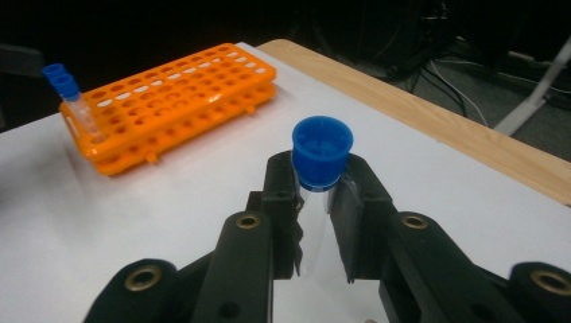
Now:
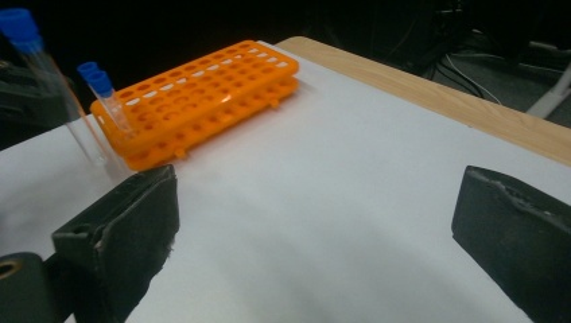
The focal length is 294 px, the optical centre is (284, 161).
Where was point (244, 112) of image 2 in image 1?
[219, 117]
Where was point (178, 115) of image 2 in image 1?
[150, 119]
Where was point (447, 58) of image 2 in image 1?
[431, 64]
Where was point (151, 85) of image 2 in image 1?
[125, 86]
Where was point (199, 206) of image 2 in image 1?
[168, 213]
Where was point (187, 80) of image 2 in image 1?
[163, 82]
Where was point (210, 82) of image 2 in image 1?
[186, 86]
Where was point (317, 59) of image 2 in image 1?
[298, 64]
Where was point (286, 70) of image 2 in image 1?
[263, 77]
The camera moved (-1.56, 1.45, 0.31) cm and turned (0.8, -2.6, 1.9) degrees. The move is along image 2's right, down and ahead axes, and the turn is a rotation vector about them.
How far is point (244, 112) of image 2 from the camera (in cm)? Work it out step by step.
In image 1: (219, 117)
Lens distortion: small
With the camera's turn undone = (219, 117) rotated by (-0.8, 2.6, -1.9) degrees = (232, 123)
Disparity in x = 232 - 244 = -12 px
Pixels from centre = 232 - 284 = -52 px
Depth = (focal length * move right - pixels from centre * move ahead) / disparity = (294 * (-1.56) - (-52) * 0.31) / (-12) = (-458.64 - (-16.12)) / (-12) = -442.52 / (-12) = 36.9 cm
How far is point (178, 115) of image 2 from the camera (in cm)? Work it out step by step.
In image 1: (150, 119)
Lens distortion: small
With the camera's turn undone = (150, 119) rotated by (-0.8, 2.6, -1.9) degrees = (165, 128)
Disparity in x = 165 - 178 = -13 px
Pixels from centre = 165 - 284 = -119 px
Depth = (focal length * move right - pixels from centre * move ahead) / disparity = (294 * (-1.56) - (-119) * 0.31) / (-13) = (-458.64 - (-36.89)) / (-13) = -421.75 / (-13) = 32.4 cm
